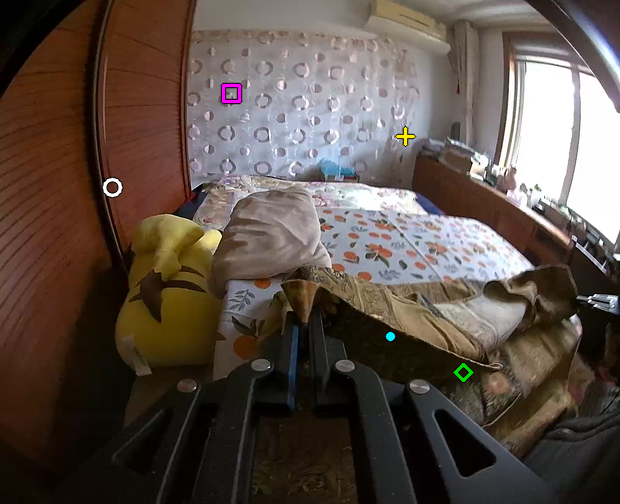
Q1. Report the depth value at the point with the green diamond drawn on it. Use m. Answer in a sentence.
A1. The photo places the point with the green diamond drawn on it at a depth of 0.14 meters.

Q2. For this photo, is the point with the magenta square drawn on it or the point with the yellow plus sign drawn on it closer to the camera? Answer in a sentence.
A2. Checking the point with the magenta square drawn on it against the point with the yellow plus sign drawn on it, the one with less depth is the point with the magenta square drawn on it.

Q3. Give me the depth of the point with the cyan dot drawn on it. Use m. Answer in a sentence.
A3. The distance from the camera to the point with the cyan dot drawn on it is 0.13 meters.

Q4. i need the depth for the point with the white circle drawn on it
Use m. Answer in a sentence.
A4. The point with the white circle drawn on it is at a depth of 0.52 meters.

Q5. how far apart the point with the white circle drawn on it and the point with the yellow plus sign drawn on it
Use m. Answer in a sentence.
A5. The actual distance between the point with the white circle drawn on it and the point with the yellow plus sign drawn on it is close to 2.39 meters.

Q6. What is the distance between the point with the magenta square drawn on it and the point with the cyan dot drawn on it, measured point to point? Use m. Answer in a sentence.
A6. The distance from the point with the magenta square drawn on it to the point with the cyan dot drawn on it is 2.21 meters.

